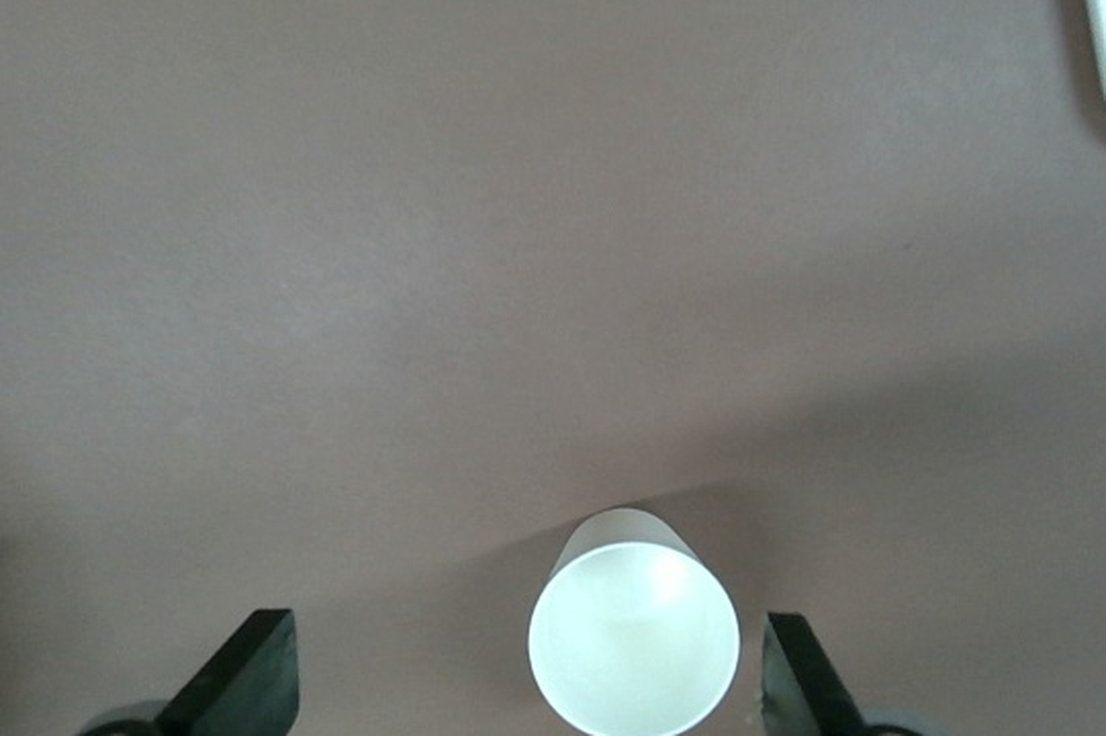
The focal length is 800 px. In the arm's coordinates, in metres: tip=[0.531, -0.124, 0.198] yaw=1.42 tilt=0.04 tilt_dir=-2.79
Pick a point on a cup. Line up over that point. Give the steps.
Cup: pixel (634, 640)
Where the gripper would land: (566, 467)
Gap right in the image ≈ 0.030 m
Gap up in the image ≈ -0.079 m
Image right, in the arm's axes = (cos(yaw), sin(yaw)) = (cos(1.42), sin(1.42)) = (0.150, 0.989)
Image up, in the arm's axes = (-sin(yaw), cos(yaw)) = (-0.989, 0.150)
Move = gap right · image right + gap up · image up = 0.030 · (0.150, 0.989) + (-0.079) · (-0.989, 0.150) = (0.083, 0.018) m
Target = tip + move = (0.531, -0.124) + (0.083, 0.018) = (0.614, -0.106) m
Distance to move = √(0.083² + 0.018²) = 0.085 m
Lined up to begin with (within 0.02 m)? 0.085 ≥ 0.02, so no
